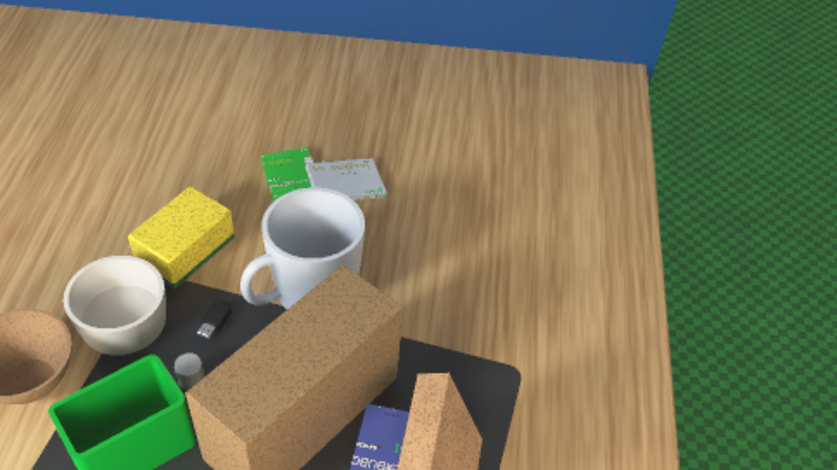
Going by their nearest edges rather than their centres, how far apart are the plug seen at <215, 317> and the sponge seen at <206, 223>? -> 4.5 centimeters
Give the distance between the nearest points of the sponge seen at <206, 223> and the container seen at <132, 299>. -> 1.2 centimeters
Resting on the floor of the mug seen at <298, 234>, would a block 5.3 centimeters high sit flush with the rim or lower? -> yes
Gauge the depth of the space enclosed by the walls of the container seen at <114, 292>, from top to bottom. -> 3.4 centimeters
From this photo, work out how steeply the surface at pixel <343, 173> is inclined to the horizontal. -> 8 deg
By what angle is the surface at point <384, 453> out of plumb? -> 90 deg
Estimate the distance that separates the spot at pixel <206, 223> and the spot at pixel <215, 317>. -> 9.5 centimeters
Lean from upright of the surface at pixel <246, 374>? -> 90 deg
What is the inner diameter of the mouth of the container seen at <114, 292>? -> 8.0 centimeters
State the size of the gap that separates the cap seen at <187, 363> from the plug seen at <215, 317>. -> 3.3 centimeters
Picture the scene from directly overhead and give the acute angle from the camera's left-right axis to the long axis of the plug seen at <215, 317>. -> 69 deg
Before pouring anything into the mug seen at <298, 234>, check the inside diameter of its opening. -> 8.1 centimeters
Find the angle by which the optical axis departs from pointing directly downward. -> 43 deg
